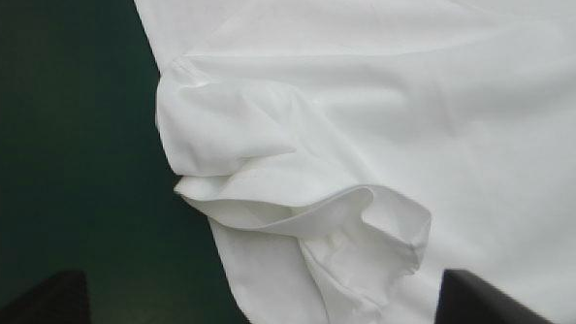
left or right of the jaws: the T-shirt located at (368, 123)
right
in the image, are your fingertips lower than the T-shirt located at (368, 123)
yes
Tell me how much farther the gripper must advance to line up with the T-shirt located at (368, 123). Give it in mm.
193
